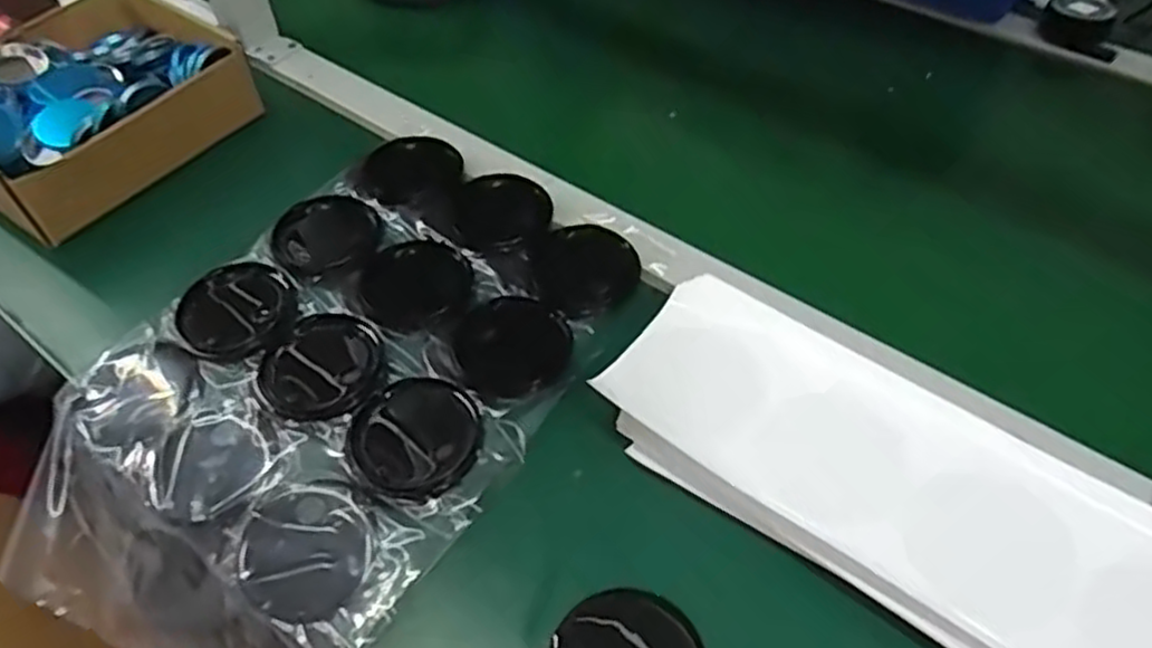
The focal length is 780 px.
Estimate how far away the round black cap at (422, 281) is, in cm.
54.4
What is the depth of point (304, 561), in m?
0.419
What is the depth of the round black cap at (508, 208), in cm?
58.9
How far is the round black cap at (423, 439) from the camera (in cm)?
46.6
